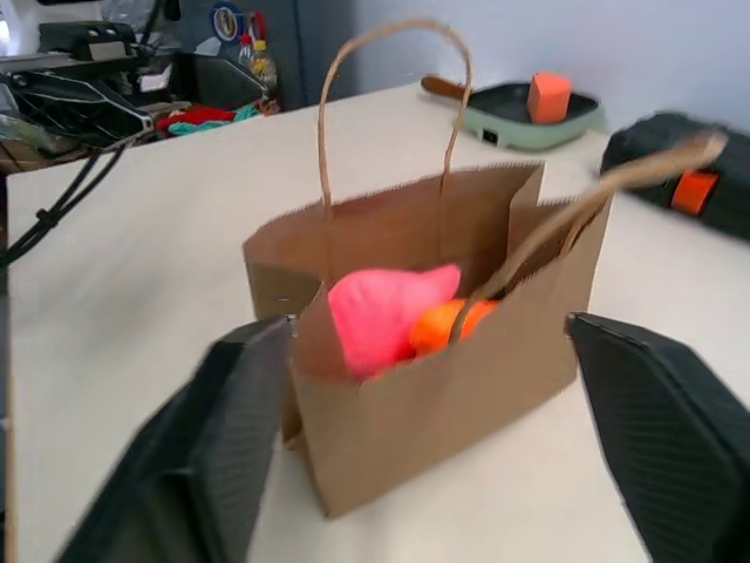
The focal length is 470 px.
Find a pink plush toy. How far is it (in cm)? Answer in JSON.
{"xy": [376, 304], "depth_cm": 27.3}
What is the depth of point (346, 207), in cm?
28.2
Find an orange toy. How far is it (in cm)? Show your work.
Location: (551, 90)
Edges: (528, 94), (567, 103)
Apparent size = sqrt((567 - 528)^2 + (103 - 94)^2) = 40 px
Real size: about 6.3 cm
Depth = focal length * real size / apparent size = 470 * 6.3 / 40 = 74.0 cm
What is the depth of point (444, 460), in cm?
29.3
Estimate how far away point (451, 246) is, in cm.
33.2
